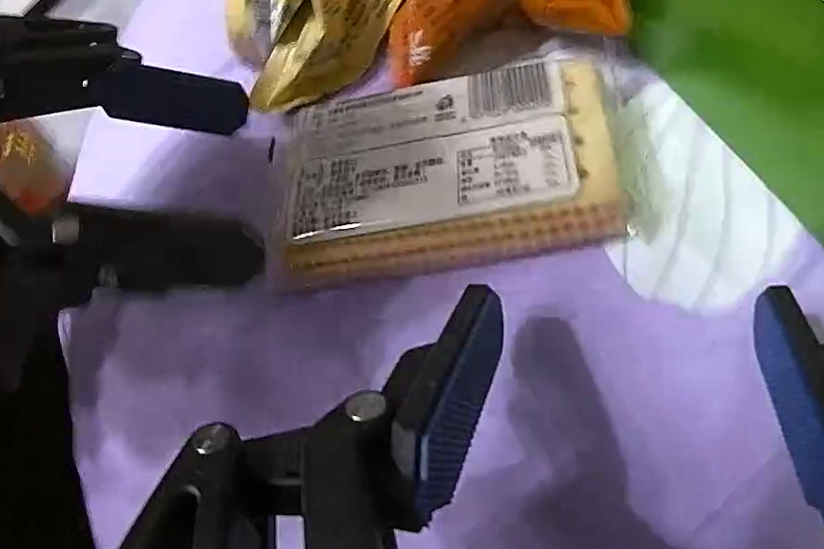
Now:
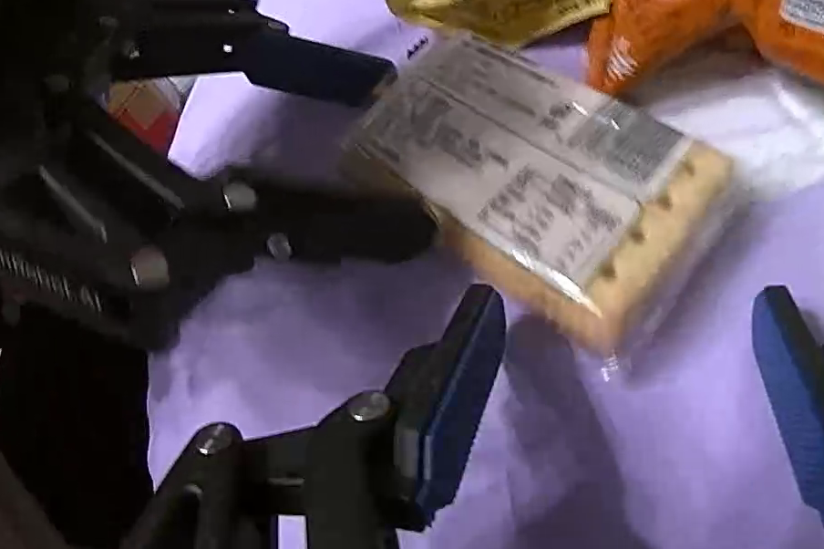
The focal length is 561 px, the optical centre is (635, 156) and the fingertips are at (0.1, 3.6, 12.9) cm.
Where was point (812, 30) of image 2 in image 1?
out of view
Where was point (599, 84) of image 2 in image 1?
[404, 75]
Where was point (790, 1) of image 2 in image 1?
out of view
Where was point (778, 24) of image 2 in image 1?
out of view
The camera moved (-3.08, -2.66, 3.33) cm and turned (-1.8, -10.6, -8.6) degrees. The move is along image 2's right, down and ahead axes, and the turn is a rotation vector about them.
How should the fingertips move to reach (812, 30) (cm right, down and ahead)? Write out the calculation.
Match in image 1: out of view, so can't triangulate
Estimated depth ~ 13.2 cm
Right of the camera ~ 4.4 cm
Down from the camera ~ -3.1 cm
Offset = (right, down, depth) - fingertips = (4.4, -3.1, 13.2) - (0.1, 3.6, 12.9) = (4.3, -6.7, 0.3) cm
If I closed now, would that point be between the fingertips? no
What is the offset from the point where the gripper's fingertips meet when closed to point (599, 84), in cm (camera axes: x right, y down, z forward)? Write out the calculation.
Match in image 1: (404, 75)
Lens distortion: too large to triangulate
Estimated depth ~ 15.4 cm
Right of the camera = (x - centre x) * depth / focal length = (599 - 635) * 15.4 / 561 = -1.0 cm
Down from the camera = (y - centre y) * depth / focal length = (84 - 156) * 15.4 / 561 = -2.0 cm
Offset = (right, down, depth) - fingertips = (-1.0, -2.0, 15.4) - (0.1, 3.6, 12.9) = (-1.1, -5.6, 2.5) cm
If I closed now, would that point be between the fingertips? no
